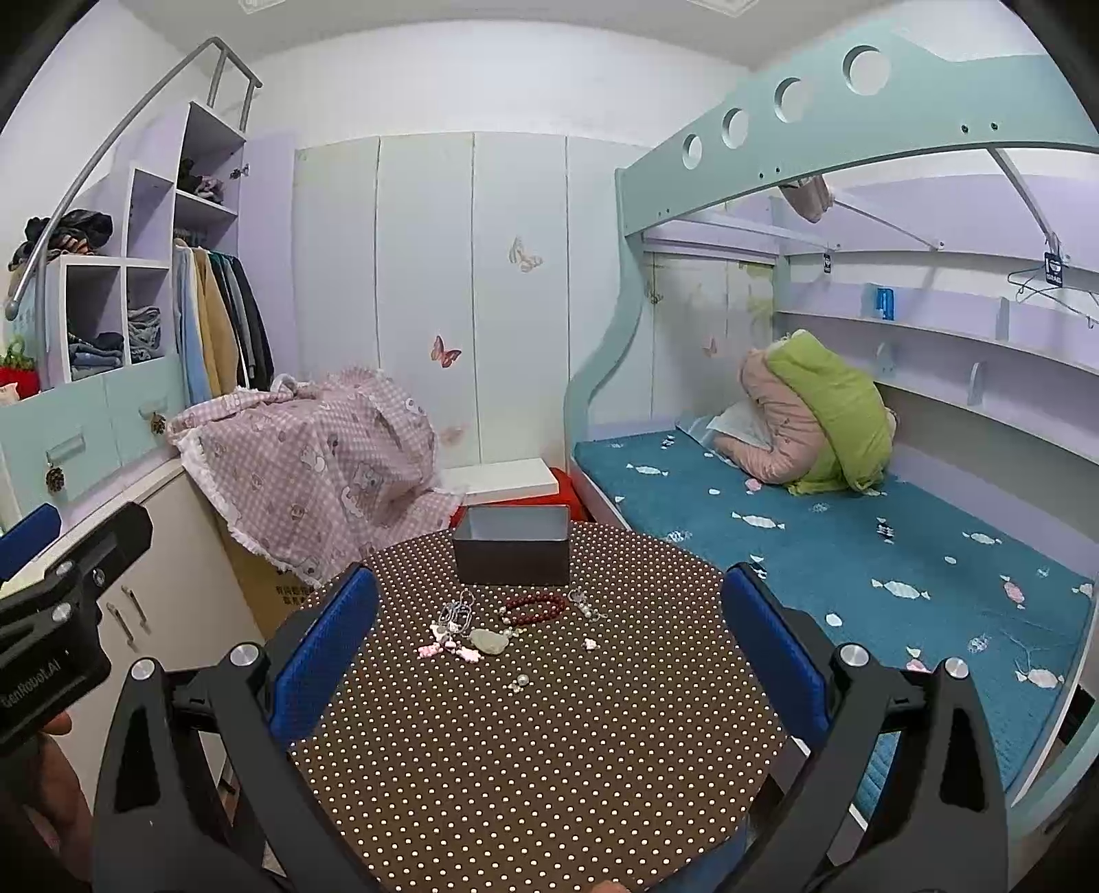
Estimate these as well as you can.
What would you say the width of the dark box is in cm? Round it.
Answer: 14
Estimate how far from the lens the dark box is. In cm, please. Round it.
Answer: 50
